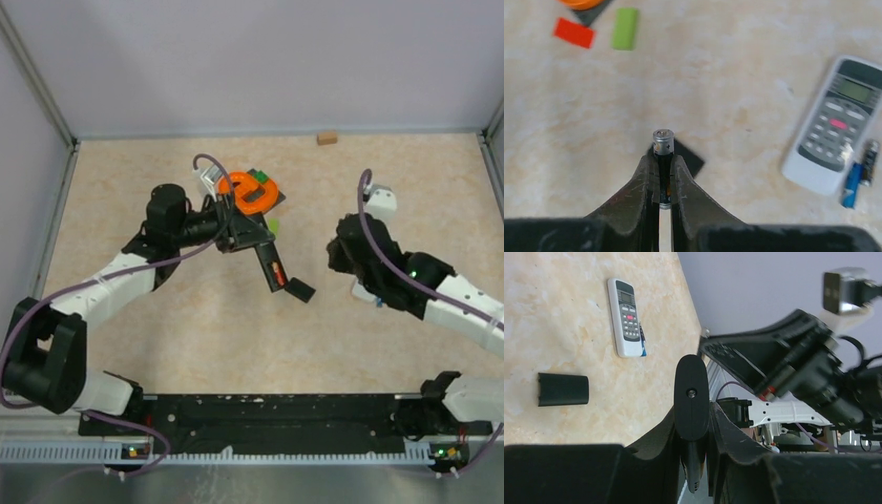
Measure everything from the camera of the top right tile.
longest extent of the green block near (x=625, y=28) = 5cm
width across the green block near (x=625, y=28) = 3cm
closer to viewer the white remote near (x=837, y=123) vs the thin dark battery near (x=662, y=147) = The thin dark battery
